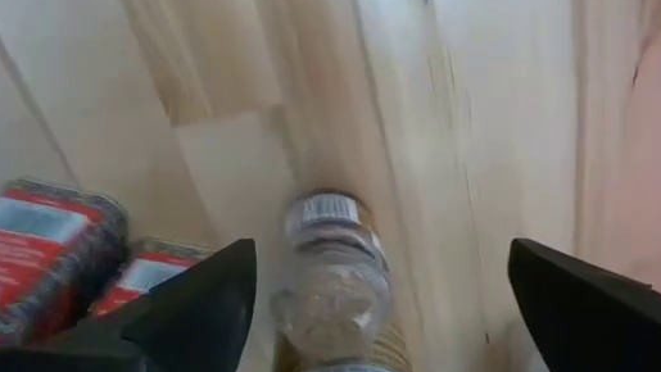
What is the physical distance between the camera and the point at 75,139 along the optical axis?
0.537 feet

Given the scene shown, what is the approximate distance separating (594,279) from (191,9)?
144 millimetres

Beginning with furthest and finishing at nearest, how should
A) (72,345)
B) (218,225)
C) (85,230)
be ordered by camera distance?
1. (218,225)
2. (85,230)
3. (72,345)

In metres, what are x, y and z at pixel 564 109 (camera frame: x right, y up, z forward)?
(0.095, 0.031, 0.164)

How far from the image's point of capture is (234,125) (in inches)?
6.42

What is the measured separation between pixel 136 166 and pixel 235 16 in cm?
7.1

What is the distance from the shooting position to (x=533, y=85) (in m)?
0.16

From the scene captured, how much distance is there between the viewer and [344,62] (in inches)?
6.07

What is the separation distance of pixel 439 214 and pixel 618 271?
100mm

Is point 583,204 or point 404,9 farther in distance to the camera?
point 583,204

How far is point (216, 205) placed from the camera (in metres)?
0.18

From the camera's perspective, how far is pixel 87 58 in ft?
0.50

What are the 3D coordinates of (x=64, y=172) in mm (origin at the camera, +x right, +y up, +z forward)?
(-106, 5, 169)

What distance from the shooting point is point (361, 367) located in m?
0.14

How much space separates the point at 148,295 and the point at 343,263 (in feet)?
0.24

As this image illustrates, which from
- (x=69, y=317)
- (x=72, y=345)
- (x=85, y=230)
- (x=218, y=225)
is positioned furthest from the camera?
(x=218, y=225)

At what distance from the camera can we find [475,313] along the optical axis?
0.21m

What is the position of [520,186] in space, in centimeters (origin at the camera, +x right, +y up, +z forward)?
(8.3, 0.0, 17.8)

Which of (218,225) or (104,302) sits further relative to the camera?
(218,225)

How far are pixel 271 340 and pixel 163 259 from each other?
7.2 centimetres

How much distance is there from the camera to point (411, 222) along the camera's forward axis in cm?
18.3

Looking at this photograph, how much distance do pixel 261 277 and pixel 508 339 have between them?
0.437ft

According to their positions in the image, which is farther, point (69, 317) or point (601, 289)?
point (69, 317)
